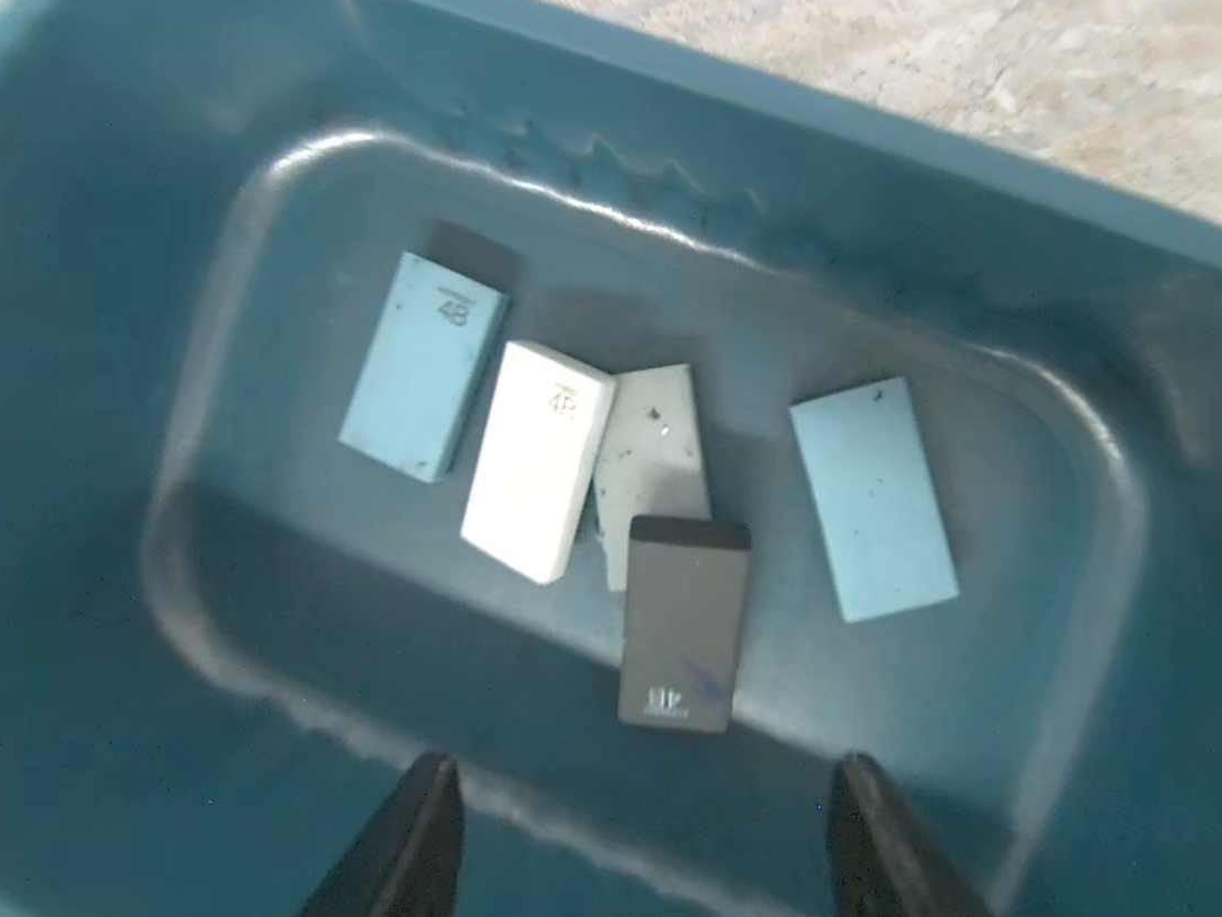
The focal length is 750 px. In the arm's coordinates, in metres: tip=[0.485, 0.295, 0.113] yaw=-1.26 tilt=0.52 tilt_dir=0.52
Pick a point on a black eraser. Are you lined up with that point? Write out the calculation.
Black eraser: at (687, 620)
Spot straight below the gripper: (692, 645)
Error right in the picture ≈ -0.001 m
Error up in the picture ≈ 0.004 m
Picture right, in the arm's axes = (cos(yaw), sin(yaw)) = (cos(-1.26), sin(-1.26)) = (0.306, -0.952)
Picture up, in the arm's axes = (-sin(yaw), cos(yaw)) = (0.952, 0.306)
Move = error right · picture right + error up · picture up = -0.001 · (0.306, -0.952) + 0.004 · (0.952, 0.306) = (0.004, 0.002) m
Target = tip + move = (0.485, 0.295) + (0.004, 0.002) = (0.489, 0.297) m
Distance to move = √(0.004² + 0.002²) = 0.004 m
Lined up (within 0.02 m)? 0.004 < 0.02, so yes
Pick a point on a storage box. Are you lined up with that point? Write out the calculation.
Storage box: at (92, 50)
Spot straight below the gripper: (692, 645)
Error right in the picture ≈ -0.104 m
Error up in the picture ≈ 0.104 m
Picture right, in the arm's axes = (cos(yaw), sin(yaw)) = (cos(-1.26), sin(-1.26)) = (0.306, -0.952)
Picture up, in the arm's axes = (-sin(yaw), cos(yaw)) = (0.952, 0.306)
Move = error right · picture right + error up · picture up = -0.104 · (0.306, -0.952) + 0.104 · (0.952, 0.306) = (0.067, 0.131) m
Target = tip + move = (0.485, 0.295) + (0.067, 0.131) = (0.552, 0.426) m
Distance to move = √(0.067² + 0.131²) = 0.147 m
Lined up (within 0.02 m)? 0.147 ≥ 0.02, so no
